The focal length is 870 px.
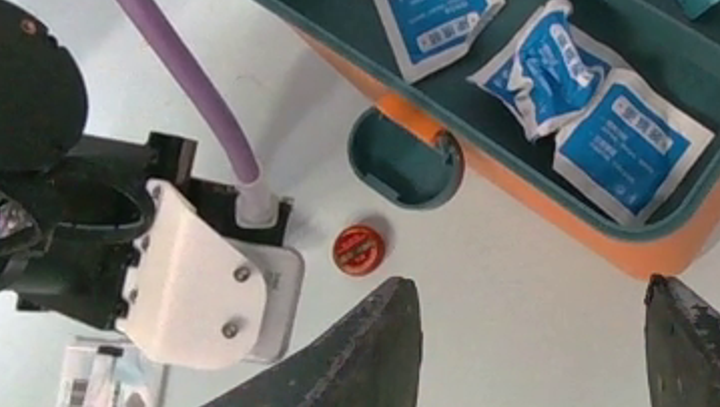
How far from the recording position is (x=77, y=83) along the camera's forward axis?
31.4 cm

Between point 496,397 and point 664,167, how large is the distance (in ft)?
0.520

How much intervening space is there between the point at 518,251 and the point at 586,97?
0.435 ft

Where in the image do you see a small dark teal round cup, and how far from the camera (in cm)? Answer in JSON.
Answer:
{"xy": [404, 155], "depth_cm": 34.1}

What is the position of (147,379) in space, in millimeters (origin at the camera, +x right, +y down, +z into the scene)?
(-107, 92, 481)

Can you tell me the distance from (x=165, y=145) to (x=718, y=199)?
0.218 m

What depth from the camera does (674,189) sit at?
303 mm

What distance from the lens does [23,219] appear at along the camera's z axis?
1.033 ft

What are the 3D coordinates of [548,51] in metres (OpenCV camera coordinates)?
(0.070, -0.057, 0.315)

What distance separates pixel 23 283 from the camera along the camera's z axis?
352mm

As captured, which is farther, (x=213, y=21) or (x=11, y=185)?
(x=213, y=21)

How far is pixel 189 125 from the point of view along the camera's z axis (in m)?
0.513

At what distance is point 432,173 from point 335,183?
14.1 cm

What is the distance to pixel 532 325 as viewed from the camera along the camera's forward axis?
0.412 metres

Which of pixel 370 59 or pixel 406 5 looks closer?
pixel 370 59

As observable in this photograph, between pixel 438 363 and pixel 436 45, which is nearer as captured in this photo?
pixel 436 45

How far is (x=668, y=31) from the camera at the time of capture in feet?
0.987

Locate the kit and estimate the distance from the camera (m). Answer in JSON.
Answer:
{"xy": [680, 235], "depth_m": 0.293}

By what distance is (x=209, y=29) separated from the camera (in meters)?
0.525
